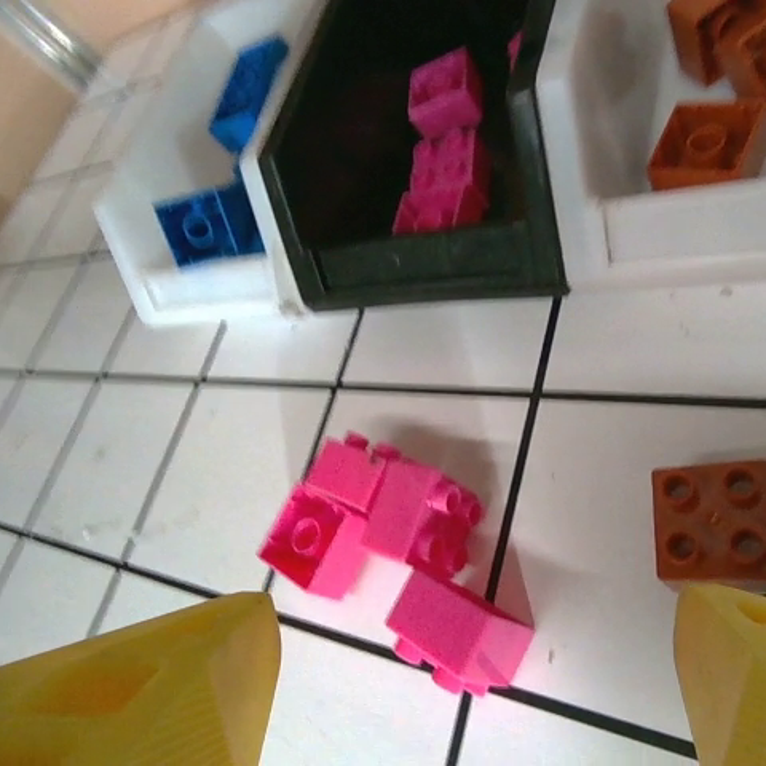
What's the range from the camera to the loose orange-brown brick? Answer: About 16.7 cm
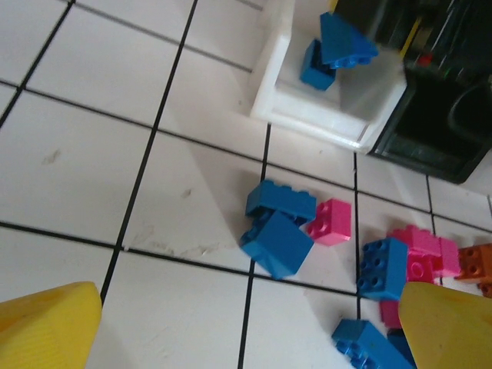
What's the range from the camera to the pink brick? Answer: About 24.1 cm
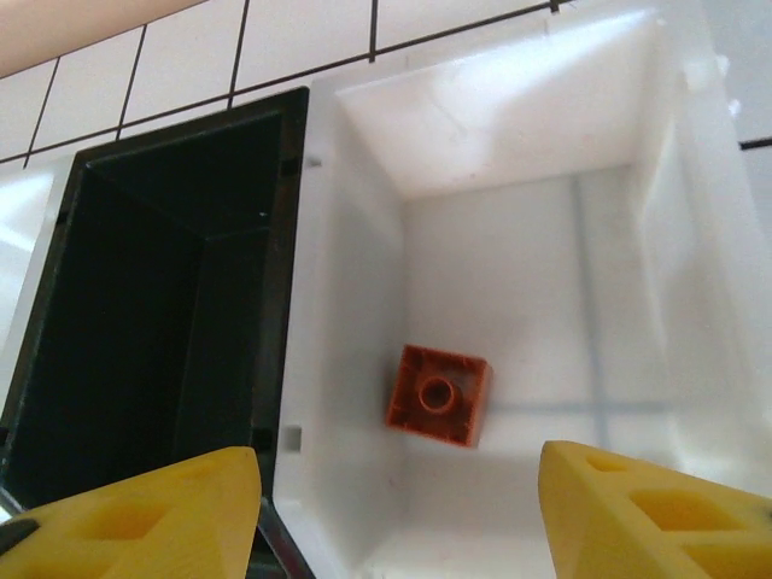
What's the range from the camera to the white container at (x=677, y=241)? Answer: About 13.9 cm
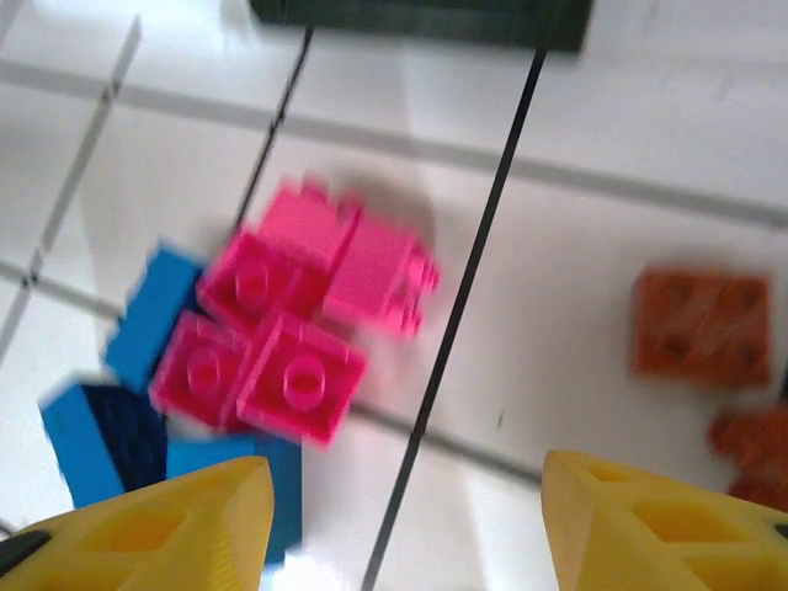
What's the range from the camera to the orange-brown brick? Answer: About 12.9 cm
